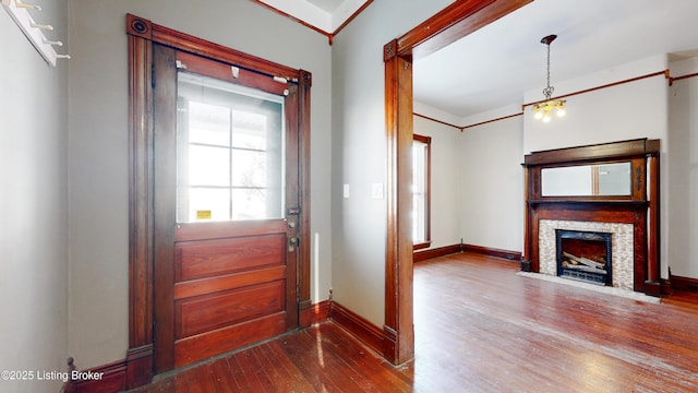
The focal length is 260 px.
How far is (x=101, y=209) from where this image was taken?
63.9 inches

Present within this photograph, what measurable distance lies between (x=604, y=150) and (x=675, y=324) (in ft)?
7.63

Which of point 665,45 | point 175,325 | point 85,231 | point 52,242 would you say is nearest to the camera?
point 52,242

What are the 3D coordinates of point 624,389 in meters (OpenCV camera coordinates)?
(1.80, 1.26, 1.72)

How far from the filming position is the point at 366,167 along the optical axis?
2.26 meters

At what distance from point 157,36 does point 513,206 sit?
5880 millimetres

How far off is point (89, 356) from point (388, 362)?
1.92 meters

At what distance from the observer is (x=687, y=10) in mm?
2596

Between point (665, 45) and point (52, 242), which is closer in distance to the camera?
point (52, 242)

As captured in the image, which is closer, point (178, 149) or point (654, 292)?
point (178, 149)

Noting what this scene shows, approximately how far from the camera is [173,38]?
1.86 m

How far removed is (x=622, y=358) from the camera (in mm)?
2043

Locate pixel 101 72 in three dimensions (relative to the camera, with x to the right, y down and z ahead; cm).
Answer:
(-153, -77, 163)

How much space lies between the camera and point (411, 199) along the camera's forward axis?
206 centimetres

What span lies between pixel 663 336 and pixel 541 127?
3243 millimetres

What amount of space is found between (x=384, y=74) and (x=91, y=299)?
2481mm

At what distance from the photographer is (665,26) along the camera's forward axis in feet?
9.41

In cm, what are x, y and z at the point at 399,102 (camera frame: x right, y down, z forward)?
(38, -71, 197)

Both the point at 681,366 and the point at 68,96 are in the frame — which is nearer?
the point at 68,96

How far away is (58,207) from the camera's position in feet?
4.62

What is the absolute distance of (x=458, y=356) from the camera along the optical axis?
206 cm

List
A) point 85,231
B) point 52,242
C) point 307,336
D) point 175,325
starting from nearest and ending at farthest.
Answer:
point 52,242, point 85,231, point 175,325, point 307,336

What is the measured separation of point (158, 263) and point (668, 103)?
6.02 meters
